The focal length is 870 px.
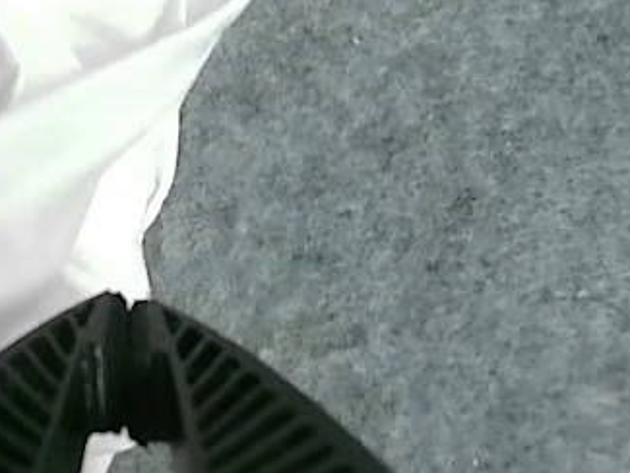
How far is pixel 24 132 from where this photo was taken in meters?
0.128

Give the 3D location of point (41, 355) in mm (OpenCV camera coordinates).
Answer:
(-34, 15, 109)

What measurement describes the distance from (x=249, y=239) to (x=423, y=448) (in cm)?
5.3

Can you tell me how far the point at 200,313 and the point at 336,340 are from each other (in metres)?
0.028

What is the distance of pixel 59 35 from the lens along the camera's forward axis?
0.132m

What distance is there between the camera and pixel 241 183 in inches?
7.26

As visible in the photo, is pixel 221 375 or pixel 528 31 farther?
pixel 528 31

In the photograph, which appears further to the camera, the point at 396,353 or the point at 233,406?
the point at 396,353

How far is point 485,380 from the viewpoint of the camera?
6.91 inches

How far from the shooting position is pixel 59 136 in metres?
0.131

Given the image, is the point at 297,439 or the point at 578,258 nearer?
the point at 297,439

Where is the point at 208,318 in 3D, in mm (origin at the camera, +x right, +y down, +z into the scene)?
(-22, 17, 178)

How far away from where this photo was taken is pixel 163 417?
0.361ft

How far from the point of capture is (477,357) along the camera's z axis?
0.176m

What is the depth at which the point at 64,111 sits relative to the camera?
0.424 ft

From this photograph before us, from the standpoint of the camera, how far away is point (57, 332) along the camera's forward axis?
0.114 metres

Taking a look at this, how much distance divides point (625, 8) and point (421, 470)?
10.7cm

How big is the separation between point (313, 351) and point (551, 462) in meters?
0.048

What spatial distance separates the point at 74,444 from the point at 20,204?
0.044m

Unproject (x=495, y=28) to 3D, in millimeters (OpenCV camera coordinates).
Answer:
(39, -46, 192)

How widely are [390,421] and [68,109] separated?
8.7 cm
